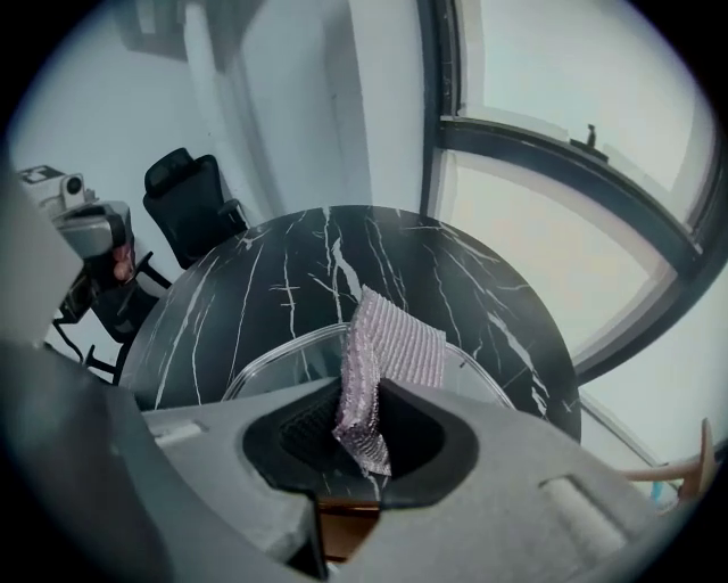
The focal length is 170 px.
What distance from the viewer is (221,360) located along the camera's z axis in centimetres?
17.4

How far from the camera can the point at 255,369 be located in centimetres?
16.5

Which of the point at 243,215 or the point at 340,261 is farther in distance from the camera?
the point at 243,215

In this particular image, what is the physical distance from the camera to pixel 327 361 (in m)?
0.17

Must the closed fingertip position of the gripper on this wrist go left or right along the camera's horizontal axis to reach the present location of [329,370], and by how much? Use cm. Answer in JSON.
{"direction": "left", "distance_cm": 2.9}

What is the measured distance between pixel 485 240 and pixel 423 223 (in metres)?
0.42

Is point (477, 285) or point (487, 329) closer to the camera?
point (487, 329)

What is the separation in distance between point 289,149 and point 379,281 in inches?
26.71

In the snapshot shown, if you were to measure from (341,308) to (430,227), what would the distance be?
9.77 inches

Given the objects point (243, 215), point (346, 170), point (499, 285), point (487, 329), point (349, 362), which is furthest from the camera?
point (243, 215)

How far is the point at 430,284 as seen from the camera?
8.83 inches

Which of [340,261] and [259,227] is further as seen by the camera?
[259,227]

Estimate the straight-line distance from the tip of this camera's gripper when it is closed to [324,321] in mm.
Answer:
105

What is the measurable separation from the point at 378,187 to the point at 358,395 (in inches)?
17.90

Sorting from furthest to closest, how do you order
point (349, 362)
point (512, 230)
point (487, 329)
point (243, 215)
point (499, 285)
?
point (243, 215) → point (512, 230) → point (499, 285) → point (487, 329) → point (349, 362)

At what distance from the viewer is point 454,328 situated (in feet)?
0.58

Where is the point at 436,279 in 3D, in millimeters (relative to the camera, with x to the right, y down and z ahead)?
(99, -17, 229)

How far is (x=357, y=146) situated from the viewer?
0.33 metres

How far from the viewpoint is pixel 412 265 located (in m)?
0.25

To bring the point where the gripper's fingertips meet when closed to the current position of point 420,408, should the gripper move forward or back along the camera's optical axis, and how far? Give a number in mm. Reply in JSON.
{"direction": "back", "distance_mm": 40}

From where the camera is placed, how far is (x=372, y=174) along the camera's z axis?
0.37 m

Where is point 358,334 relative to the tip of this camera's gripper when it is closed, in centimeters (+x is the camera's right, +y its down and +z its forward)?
(0.3, -2.4, 0.8)

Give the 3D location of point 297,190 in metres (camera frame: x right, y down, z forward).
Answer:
(-0.301, -0.448, 0.668)

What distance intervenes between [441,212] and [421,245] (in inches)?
18.50

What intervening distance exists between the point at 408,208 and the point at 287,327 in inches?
21.30

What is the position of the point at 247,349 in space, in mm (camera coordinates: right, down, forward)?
(-147, 71, 184)

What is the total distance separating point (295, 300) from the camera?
9.06 inches
